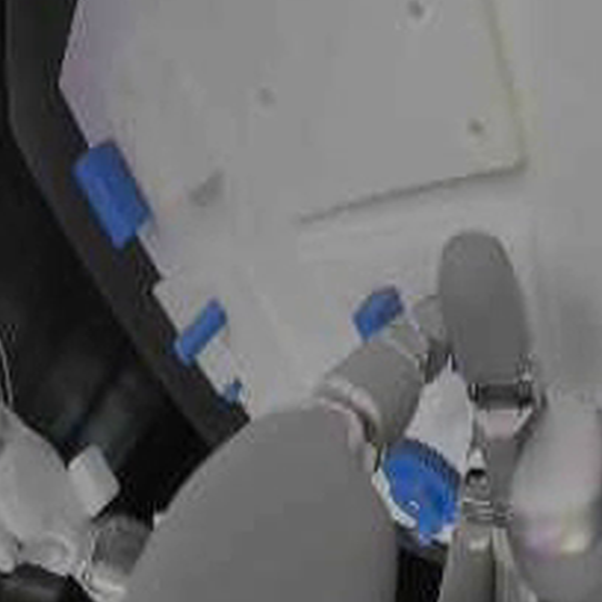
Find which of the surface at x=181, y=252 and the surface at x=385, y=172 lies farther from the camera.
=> surface at x=181, y=252
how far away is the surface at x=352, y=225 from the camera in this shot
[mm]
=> 165
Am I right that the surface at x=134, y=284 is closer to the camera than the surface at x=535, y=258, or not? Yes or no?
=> No
